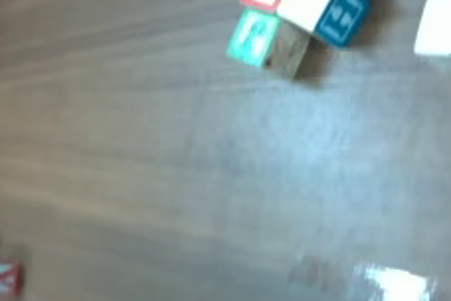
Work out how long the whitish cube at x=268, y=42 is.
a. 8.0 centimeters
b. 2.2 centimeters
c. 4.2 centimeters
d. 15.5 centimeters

c

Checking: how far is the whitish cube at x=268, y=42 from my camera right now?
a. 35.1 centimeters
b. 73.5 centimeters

a

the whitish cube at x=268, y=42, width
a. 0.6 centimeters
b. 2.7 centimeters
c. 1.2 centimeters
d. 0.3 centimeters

b

